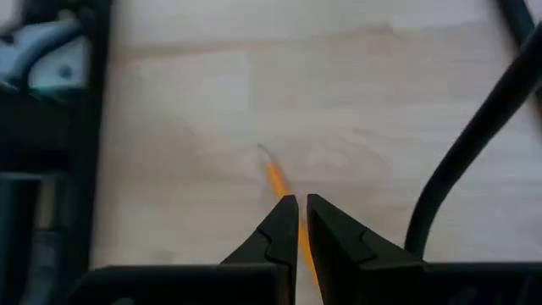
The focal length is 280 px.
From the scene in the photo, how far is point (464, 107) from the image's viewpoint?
0.519 ft

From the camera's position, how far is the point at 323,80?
182 mm

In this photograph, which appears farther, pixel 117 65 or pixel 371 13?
pixel 117 65

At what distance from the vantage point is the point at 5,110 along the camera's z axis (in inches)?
5.59

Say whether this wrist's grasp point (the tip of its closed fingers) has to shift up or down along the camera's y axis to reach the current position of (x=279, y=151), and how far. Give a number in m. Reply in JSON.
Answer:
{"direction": "up", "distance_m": 0.022}

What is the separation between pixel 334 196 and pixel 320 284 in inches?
3.42

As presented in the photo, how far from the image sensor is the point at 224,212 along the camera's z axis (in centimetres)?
18.6

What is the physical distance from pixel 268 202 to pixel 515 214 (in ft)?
0.45

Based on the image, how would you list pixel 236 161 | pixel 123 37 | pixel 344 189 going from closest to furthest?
pixel 344 189, pixel 236 161, pixel 123 37

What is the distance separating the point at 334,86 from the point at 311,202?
10.7cm

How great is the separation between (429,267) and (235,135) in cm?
16.6

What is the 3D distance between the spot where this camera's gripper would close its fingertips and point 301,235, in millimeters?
69

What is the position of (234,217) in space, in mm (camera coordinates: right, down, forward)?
(-26, 42, 184)

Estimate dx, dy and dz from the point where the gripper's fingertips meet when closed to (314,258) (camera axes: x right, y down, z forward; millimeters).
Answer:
(4, 16, -17)

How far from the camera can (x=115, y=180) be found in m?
0.21

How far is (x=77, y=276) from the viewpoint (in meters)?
0.19

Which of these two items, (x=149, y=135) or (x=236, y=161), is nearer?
(x=236, y=161)

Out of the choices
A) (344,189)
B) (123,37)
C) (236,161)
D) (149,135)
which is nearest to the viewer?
(344,189)

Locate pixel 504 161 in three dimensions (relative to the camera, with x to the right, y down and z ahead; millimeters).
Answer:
(127, 3, 149)

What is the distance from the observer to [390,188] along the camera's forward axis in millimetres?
162

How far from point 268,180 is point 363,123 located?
0.07 m

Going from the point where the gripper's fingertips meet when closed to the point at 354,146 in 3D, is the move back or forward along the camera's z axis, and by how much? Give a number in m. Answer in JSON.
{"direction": "forward", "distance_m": 0.061}

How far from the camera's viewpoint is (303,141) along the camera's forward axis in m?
0.18

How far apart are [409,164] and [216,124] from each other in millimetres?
129

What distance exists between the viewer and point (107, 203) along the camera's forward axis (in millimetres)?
210

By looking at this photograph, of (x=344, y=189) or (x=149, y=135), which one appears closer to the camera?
(x=344, y=189)

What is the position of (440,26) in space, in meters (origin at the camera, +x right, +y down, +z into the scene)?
(0.104, -0.080, 0.168)
